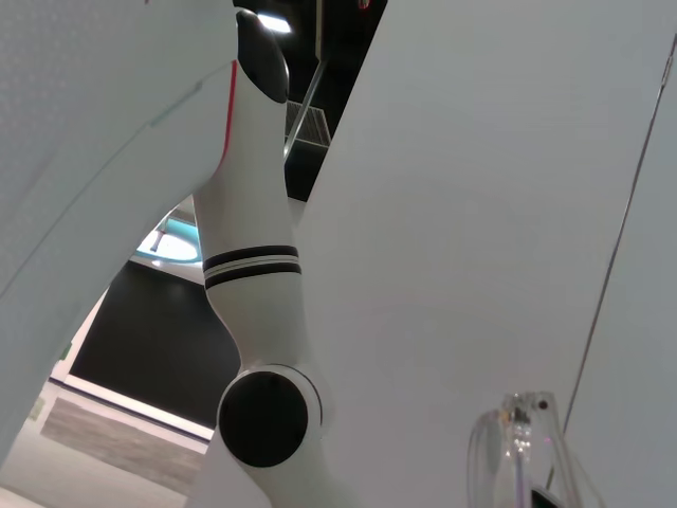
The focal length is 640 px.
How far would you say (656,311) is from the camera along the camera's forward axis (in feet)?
2.392

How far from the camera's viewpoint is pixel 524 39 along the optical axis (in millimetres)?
840

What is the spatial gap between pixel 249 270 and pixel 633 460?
501mm

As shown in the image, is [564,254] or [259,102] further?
[564,254]

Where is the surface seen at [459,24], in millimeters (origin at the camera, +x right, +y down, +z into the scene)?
(151, -308, 858)

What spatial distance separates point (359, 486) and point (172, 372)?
13.583ft

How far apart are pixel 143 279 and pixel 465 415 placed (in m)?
4.454

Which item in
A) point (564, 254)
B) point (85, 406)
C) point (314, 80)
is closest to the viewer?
point (564, 254)

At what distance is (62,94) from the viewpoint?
0.239 metres

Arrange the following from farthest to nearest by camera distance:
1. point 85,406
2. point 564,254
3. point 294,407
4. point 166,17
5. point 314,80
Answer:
point 85,406 > point 314,80 > point 564,254 > point 294,407 > point 166,17

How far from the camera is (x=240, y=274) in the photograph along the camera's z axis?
431 mm

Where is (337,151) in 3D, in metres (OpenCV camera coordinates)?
(-0.010, -0.136, 0.832)

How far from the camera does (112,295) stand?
190.99 inches

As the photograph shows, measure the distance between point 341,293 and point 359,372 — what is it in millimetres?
97

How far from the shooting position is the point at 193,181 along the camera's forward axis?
37.3cm

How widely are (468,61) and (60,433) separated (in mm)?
3647

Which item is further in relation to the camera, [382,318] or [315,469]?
[382,318]

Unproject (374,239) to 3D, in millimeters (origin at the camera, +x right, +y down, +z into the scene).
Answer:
(36, -21, 794)

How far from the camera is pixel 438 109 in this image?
2.722 feet

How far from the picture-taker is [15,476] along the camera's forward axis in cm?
299.1

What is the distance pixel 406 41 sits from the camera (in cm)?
86.1

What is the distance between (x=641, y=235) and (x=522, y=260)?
13.8 centimetres
